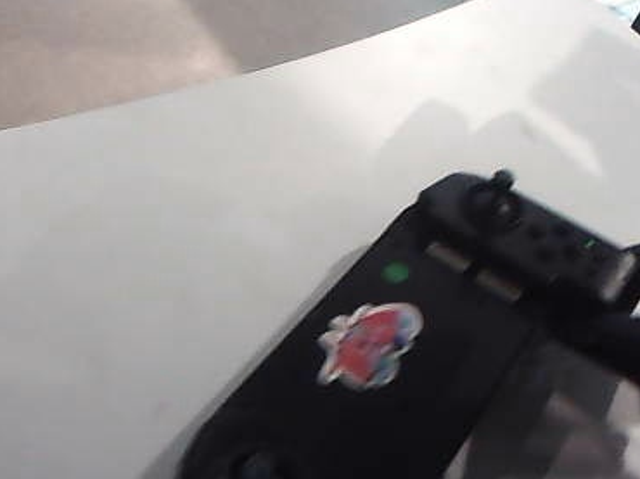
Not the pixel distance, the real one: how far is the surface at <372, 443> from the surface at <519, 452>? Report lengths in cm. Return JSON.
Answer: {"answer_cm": 8.0}
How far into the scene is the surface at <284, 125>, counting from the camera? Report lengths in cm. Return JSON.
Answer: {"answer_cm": 43.7}
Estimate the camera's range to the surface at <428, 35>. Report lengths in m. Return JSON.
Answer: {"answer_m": 0.516}
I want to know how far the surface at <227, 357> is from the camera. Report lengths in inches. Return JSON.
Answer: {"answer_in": 13.5}
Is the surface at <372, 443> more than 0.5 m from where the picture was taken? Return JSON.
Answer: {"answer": false}
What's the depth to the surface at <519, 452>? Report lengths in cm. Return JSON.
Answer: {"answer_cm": 34.4}
